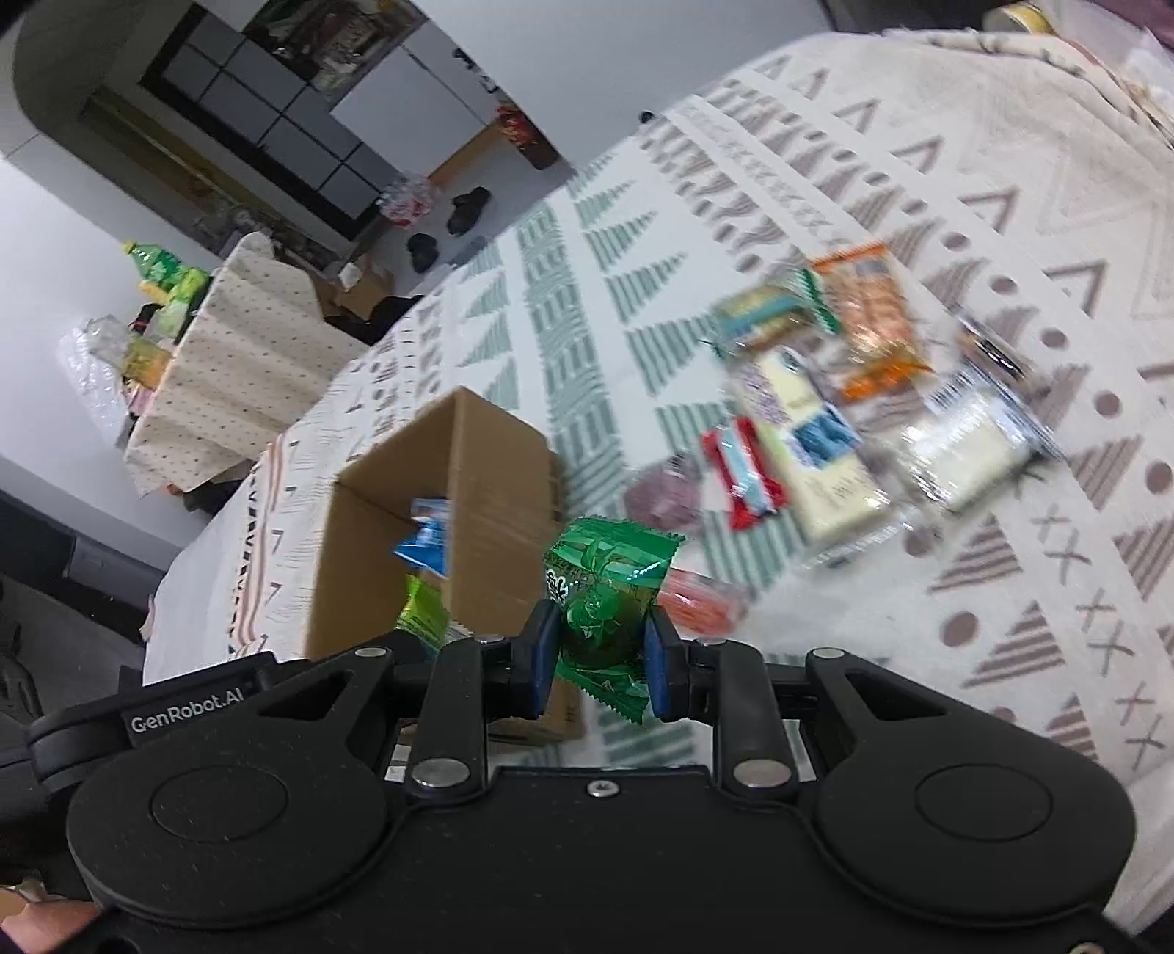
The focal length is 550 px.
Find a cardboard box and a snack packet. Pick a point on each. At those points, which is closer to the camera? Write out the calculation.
Cardboard box: at (467, 452), depth ≈ 29.3 cm
Snack packet: at (605, 568), depth ≈ 13.2 cm
Compare the depths: 13.2 < 29.3
Answer: snack packet
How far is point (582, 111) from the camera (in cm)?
127.3
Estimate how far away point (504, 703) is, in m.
0.09
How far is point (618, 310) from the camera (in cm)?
42.5
